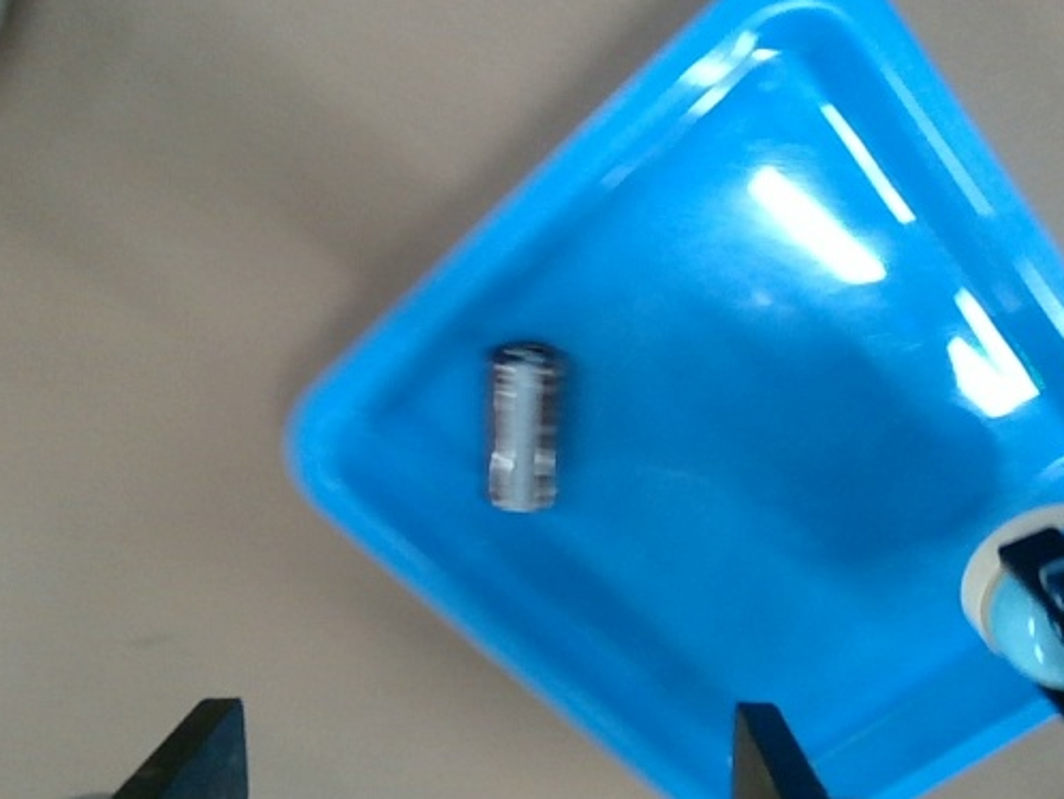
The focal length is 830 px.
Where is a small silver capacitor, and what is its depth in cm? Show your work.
Pixel: (528, 428)
Edge pixels: (526, 342), (526, 511)
Apparent span = 511 - 342 = 169 px
Physical span ≈ 6.5 cm
Distance from the camera = focal length · physical span / apparent span = 830 · 6.5 / 169 = 31.9 cm
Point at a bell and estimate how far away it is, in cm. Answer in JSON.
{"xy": [1015, 605], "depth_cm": 27.2}
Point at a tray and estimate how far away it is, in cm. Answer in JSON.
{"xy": [812, 340], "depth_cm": 32.3}
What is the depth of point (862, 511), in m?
0.354
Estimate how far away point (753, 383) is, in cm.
33.0
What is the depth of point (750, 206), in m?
0.302
